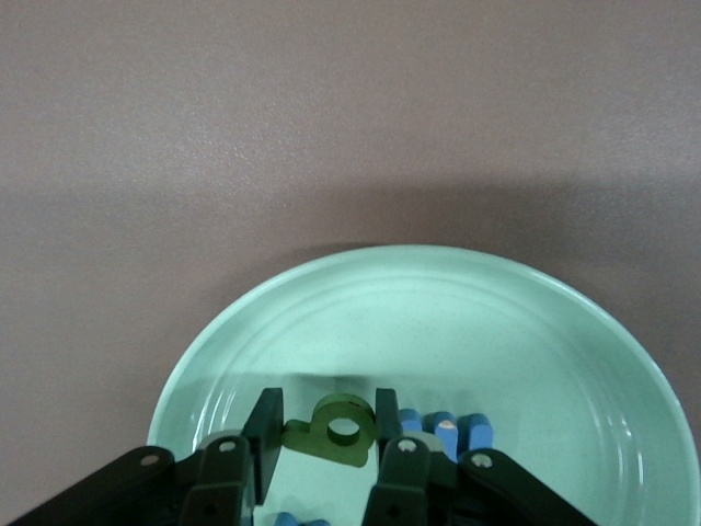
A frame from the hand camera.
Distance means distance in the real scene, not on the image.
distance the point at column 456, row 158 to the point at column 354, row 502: 15 cm
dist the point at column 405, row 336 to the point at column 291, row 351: 5 cm
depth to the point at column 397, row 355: 17 cm
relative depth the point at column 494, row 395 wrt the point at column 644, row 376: 3 cm
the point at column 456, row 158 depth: 16 cm
